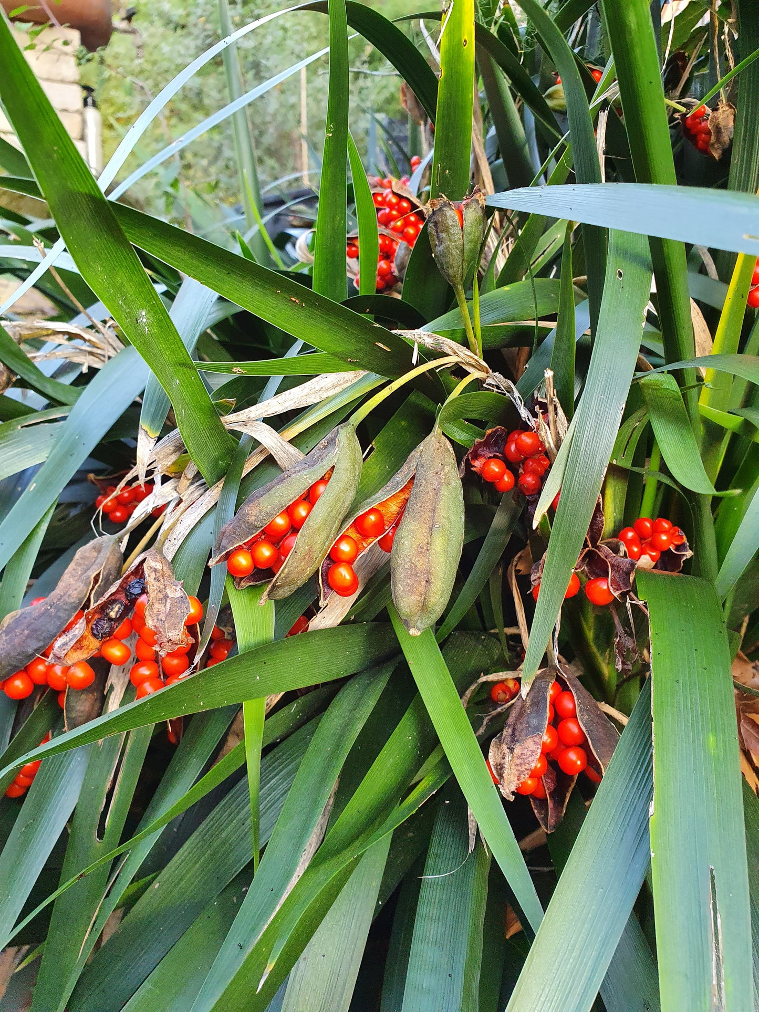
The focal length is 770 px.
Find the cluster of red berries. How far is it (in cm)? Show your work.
Location: (560, 744)
Endpoints: (544, 796), (570, 692)
Span in pixels = √((570 - 544)² + (796 - 692)²) = 107 px
Physical span ≈ 3.3 cm
Distance = focal length · physical span / span in pixels = 770 · 3.3 / 107 = 23.7 cm
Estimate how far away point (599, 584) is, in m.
0.235
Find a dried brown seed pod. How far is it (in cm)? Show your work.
Location: (528, 744)
Endpoints: (532, 809), (575, 677)
Span in pixels = √((575 - 532)² + (809 - 677)²) = 139 px
Physical span ≈ 4.1 cm
Distance = focal length · physical span / span in pixels = 770 · 4.1 / 139 = 22.7 cm
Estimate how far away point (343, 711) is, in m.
0.257
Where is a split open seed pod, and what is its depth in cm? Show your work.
Location: (428, 538)
Endpoints: (416, 635), (442, 436)
Span in pixels = √((442 - 416)² + (635 - 436)²) = 201 px
Physical span ≈ 5.5 cm
Distance = focal length · physical span / span in pixels = 770 · 5.5 / 201 = 21.1 cm
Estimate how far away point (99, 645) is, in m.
0.243
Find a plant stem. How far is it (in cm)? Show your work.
Location: (397, 385)
Endpoints: (350, 418), (454, 355)
Span in pixels = √((454 - 350)² + (418 - 355)²) = 122 px
Physical span ≈ 3.7 cm
Distance = focal length · physical span / span in pixels = 770 · 3.7 / 122 = 23.4 cm
